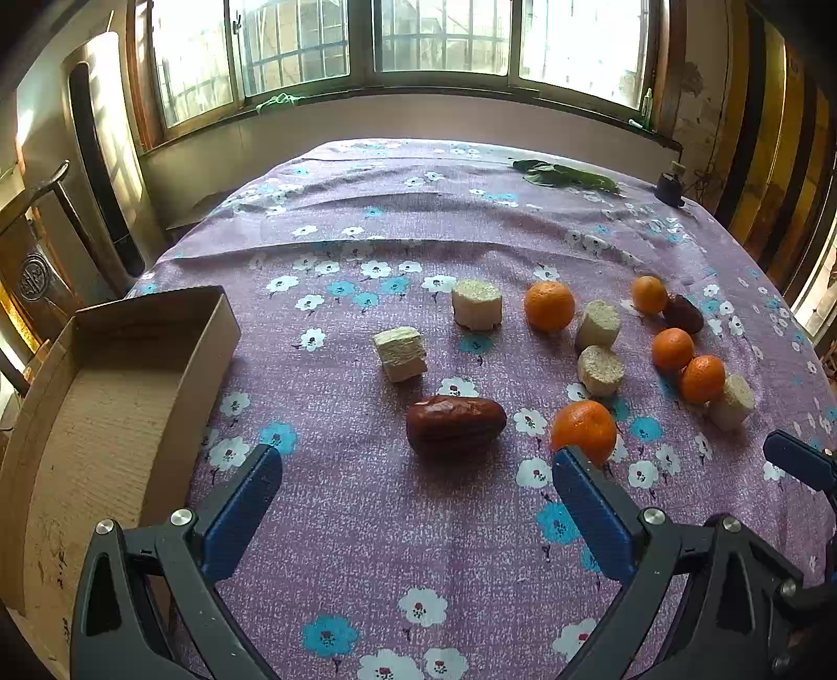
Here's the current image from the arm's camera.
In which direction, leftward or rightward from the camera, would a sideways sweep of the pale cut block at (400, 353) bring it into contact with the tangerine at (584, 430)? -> Rightward
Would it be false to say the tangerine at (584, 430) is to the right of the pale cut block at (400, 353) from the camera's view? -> No
